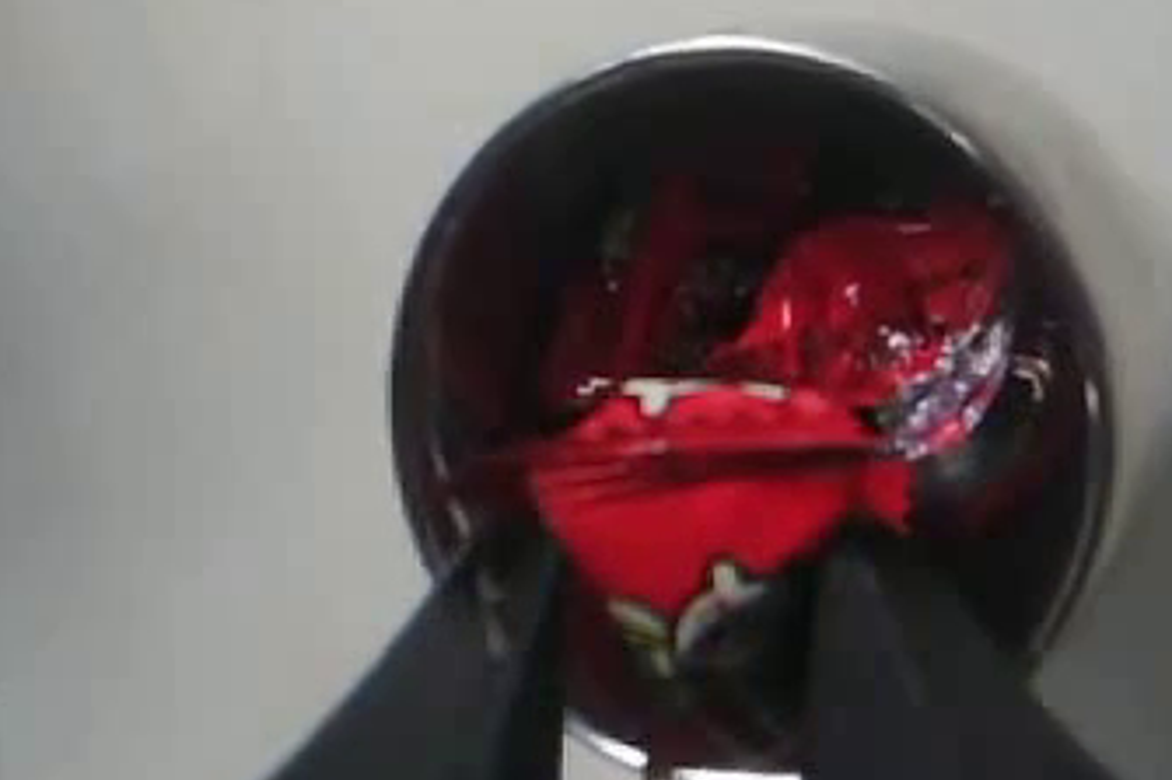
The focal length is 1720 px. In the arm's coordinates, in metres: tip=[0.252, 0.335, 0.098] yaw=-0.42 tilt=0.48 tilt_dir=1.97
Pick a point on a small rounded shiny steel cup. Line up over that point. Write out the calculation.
Small rounded shiny steel cup: pixel (928, 103)
Going straight down, the gripper lands at: (695, 642)
Offset right in the image ~ 0.009 m
Offset up in the image ~ 0.039 m
Image right, in the arm's axes = (cos(yaw), sin(yaw)) = (cos(-0.42), sin(-0.42)) = (0.913, -0.408)
Image up, in the arm's axes = (-sin(yaw), cos(yaw)) = (0.408, 0.913)
Move = offset right * image right + offset up * image up = 0.009 * (0.913, -0.408) + 0.039 * (0.408, 0.913) = (0.024, 0.032) m
Goal = tip + move = (0.252, 0.335) + (0.024, 0.032) = (0.276, 0.367) m
Distance to move = sqrt(0.024**2 + 0.032**2) = 0.040 m
Already lined up (within 0.02 m)? 0.040 >= 0.02, so no
